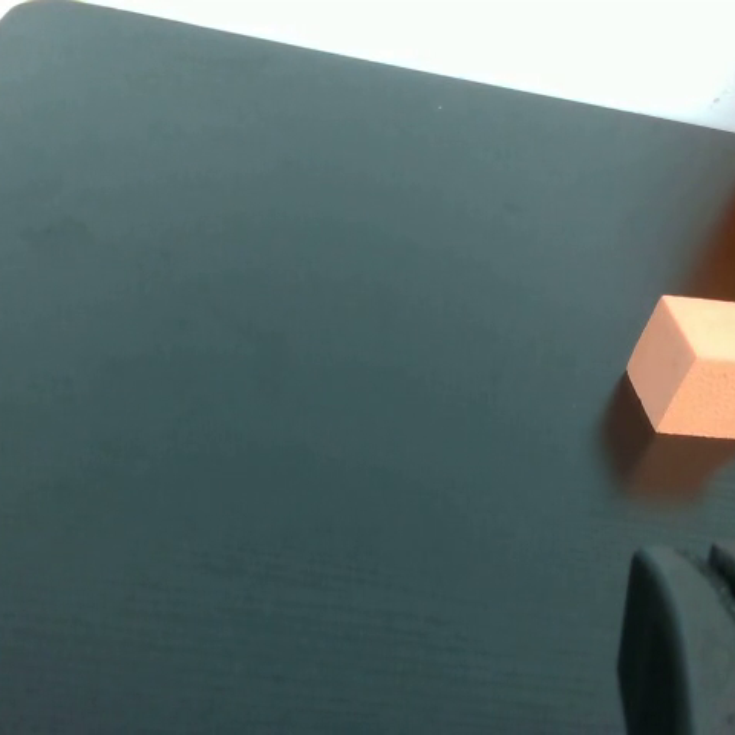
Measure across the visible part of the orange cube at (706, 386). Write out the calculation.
True span ~ 5.1 cm
Opposite edges: (702, 437), (714, 301)
Span in pixels = sqrt((714 - 702)**2 + (437 - 301)**2) = 137 px
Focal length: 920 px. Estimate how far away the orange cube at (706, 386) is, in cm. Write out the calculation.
Distance from the camera = focal length * true span / span in pixels = 920 * 5.1 / 137 = 34.2 cm
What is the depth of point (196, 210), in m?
0.406
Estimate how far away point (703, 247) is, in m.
0.456
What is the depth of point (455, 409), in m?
0.331
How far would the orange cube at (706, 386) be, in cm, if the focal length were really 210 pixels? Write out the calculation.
Distance from the camera = focal length * true span / span in pixels = 210 * 5.1 / 137 = 7.8 cm
